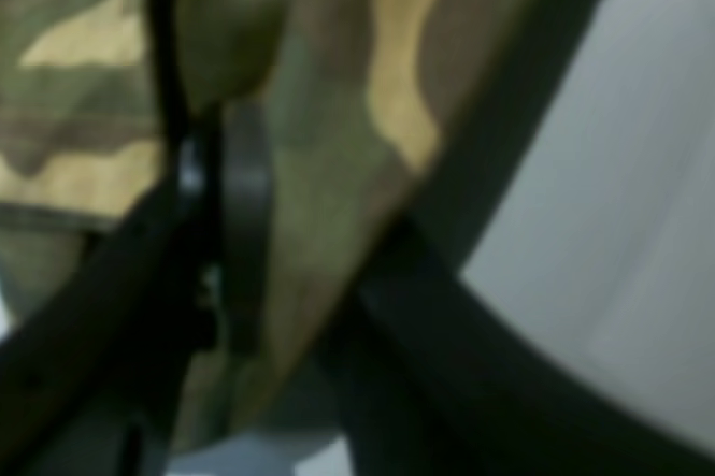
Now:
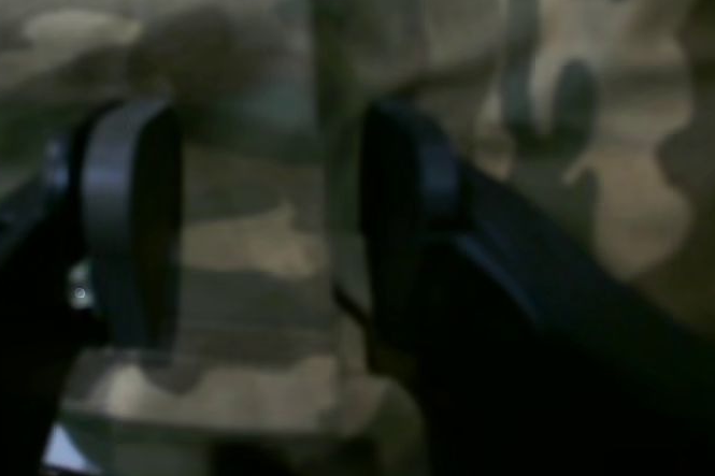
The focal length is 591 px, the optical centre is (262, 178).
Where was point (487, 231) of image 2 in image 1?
on the gripper
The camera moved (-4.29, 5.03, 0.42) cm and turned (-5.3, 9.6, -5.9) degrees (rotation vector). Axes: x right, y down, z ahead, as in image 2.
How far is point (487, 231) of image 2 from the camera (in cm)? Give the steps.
Match in image 1: it moves with the camera, so can't triangulate
Depth ≈ 7.6 cm
